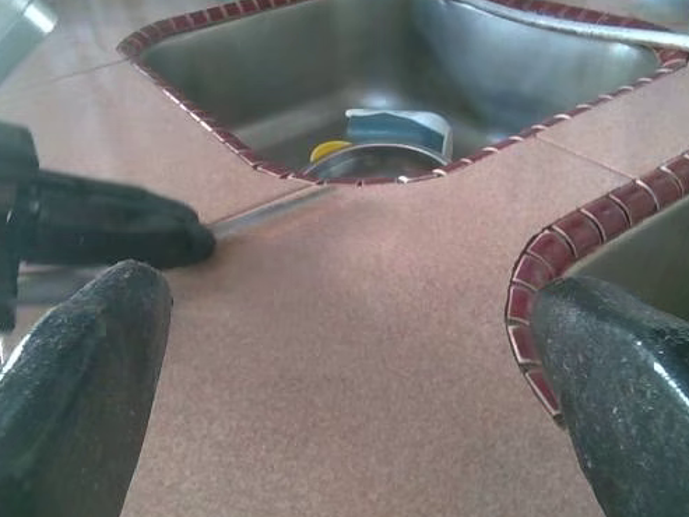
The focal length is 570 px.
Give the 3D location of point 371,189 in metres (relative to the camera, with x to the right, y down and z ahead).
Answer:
(0.013, -0.035, 0.283)

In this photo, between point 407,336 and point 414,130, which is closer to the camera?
point 407,336

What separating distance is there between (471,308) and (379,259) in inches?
1.82

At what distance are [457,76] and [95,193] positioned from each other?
0.47m

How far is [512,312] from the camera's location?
209mm

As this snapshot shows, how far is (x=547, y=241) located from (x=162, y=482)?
17.7 cm

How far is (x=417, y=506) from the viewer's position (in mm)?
155

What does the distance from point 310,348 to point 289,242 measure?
0.214 ft

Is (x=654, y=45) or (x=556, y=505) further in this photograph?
(x=654, y=45)

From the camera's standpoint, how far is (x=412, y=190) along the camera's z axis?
279 mm

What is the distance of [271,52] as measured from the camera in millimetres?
623

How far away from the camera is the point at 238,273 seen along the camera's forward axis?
23.9 cm

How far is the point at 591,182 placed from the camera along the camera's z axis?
274mm

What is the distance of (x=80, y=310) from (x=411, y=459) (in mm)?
120

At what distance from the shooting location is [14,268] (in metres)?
0.20

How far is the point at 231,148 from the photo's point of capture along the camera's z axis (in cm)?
33.0

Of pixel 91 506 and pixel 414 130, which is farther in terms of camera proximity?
pixel 414 130

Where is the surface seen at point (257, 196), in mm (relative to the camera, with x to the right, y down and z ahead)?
(-45, -32, 285)

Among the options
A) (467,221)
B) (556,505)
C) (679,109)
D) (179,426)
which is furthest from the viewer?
(679,109)

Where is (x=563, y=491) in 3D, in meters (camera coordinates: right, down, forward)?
(0.060, 0.064, 0.156)

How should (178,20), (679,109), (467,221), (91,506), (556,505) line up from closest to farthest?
(91,506) < (556,505) < (467,221) < (679,109) < (178,20)

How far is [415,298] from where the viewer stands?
0.22 m

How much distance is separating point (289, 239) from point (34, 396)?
19.7 cm
